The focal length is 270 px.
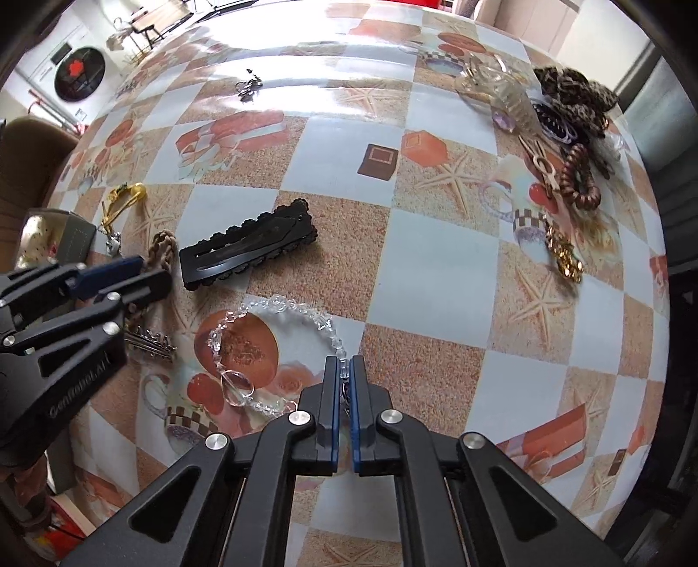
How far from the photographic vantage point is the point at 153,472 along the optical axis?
0.415 feet

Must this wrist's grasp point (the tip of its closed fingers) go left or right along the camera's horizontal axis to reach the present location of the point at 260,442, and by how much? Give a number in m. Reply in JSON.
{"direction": "left", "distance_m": 0.024}

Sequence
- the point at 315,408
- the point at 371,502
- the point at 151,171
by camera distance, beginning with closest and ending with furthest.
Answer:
the point at 315,408 → the point at 371,502 → the point at 151,171

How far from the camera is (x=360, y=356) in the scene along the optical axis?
4.85 inches

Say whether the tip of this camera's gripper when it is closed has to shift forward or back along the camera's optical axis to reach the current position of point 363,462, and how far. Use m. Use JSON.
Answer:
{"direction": "back", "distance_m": 0.064}

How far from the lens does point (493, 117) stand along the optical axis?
0.490ft

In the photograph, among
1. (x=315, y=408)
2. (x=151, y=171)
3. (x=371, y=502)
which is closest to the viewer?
(x=315, y=408)

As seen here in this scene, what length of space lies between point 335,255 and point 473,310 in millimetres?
80

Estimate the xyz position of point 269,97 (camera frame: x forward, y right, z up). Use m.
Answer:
(0.165, -0.058, 0.161)

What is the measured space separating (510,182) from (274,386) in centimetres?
19.1

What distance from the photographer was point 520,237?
0.442ft

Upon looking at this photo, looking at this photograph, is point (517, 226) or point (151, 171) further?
point (151, 171)

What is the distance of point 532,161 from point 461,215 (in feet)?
0.29

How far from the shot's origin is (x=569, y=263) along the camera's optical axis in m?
0.12

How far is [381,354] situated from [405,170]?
0.353 feet

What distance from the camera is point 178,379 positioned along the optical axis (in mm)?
136

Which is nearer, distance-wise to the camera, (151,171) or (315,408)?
(315,408)

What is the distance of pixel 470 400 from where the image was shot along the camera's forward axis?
124 mm

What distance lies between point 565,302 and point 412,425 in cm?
13.5

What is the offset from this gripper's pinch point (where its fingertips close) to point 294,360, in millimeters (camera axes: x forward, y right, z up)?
(4, -25, 4)

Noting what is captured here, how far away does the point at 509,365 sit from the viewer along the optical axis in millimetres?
125

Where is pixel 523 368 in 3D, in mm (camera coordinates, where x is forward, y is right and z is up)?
(123, 103, -40)

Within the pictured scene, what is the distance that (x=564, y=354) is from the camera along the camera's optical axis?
0.399 ft

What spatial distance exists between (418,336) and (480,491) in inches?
3.55

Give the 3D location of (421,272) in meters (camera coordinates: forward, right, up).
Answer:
(0.136, 0.041, 0.013)

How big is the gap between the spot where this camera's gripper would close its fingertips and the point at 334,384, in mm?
31

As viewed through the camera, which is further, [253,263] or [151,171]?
[151,171]
